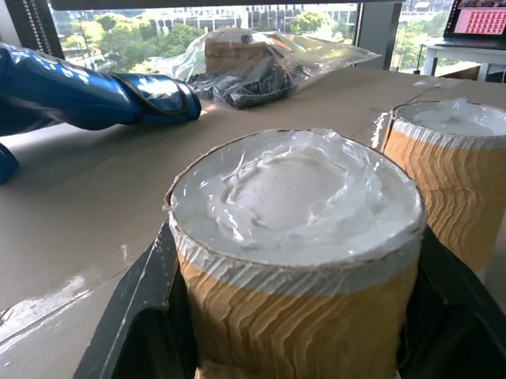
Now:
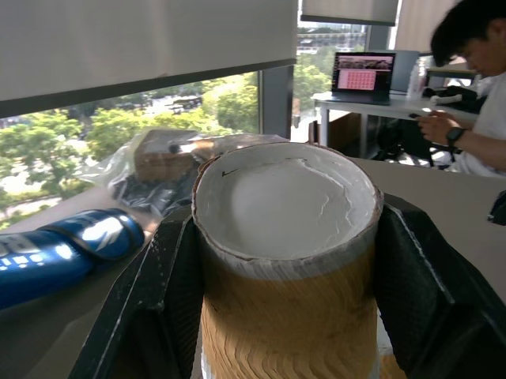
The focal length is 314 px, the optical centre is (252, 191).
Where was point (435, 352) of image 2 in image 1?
on the gripper
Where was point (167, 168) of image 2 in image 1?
[235, 59]
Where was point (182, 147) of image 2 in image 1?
[254, 36]
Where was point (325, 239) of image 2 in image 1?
moved
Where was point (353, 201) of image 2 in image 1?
moved
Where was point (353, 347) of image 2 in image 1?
on the gripper
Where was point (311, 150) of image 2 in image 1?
moved
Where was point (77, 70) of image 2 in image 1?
out of view
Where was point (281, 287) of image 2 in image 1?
moved
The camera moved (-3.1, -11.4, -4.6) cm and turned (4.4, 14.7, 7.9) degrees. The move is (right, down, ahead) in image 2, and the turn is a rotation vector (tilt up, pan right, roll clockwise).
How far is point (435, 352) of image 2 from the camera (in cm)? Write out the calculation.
Same point in image 1: it moves with the camera, so can't triangulate
Estimated depth: about 6.2 cm
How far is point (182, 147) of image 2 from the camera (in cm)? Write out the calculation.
Same point in image 1: (254, 36)
Lens distortion: small
Corrected for the turn = (254, 36) rotated by (-4.4, -14.7, -7.9) degrees = (153, 66)
Disparity in y = 66 - 147 = -81 px
Pixels from centre = 66 - 191 = -125 px
Depth = (focal length * move down - pixels from centre * move ahead) / disparity = (314 * (-11.4) - (-125) * (-4.6)) / (-81) = (-3579.6 - 575) / (-81) = -4154.6 / (-81) = 51.3 cm
